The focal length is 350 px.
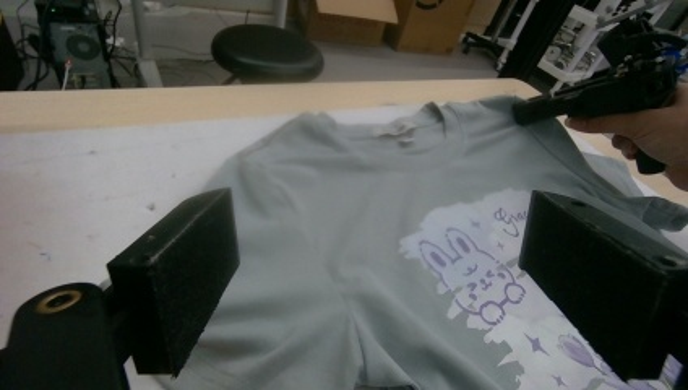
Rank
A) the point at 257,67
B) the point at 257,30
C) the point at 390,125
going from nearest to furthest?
the point at 390,125
the point at 257,67
the point at 257,30

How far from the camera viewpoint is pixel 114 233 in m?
0.21

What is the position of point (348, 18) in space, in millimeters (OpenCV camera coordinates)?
(18, -1075, 2129)

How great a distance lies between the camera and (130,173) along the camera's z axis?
24.6 centimetres

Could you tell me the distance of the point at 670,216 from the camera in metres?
0.35

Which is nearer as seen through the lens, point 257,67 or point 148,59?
point 257,67

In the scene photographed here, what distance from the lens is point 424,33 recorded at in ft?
7.78

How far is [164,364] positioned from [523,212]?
0.32 m

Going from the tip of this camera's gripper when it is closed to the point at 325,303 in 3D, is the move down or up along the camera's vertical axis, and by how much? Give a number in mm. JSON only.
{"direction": "down", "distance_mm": 56}

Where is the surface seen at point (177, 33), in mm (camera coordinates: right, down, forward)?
(-879, -855, 1838)

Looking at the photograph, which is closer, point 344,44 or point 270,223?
point 270,223

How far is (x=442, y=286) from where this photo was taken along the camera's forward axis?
0.24m

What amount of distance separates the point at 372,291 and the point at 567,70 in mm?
2709

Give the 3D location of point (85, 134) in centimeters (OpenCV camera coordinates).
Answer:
(-19.5, -4.7, 26.2)

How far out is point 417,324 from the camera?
21.4 centimetres

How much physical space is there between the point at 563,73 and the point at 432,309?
268.3cm

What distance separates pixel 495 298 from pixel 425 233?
6.6 cm

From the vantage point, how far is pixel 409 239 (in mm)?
264

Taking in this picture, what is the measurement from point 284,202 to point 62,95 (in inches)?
9.13

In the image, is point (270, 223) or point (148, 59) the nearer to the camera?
point (270, 223)

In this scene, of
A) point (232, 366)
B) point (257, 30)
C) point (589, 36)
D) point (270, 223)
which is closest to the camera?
point (232, 366)

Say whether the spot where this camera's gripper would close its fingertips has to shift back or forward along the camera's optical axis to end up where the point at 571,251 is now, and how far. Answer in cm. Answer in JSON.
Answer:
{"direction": "back", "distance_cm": 3.3}

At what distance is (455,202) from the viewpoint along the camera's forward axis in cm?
30.9

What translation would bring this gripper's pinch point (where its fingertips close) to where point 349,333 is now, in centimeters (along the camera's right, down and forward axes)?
(-0.7, 7.1, 8.7)

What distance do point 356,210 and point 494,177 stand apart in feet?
0.53

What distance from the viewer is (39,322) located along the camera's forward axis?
0.05 m

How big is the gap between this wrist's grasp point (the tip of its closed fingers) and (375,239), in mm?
145
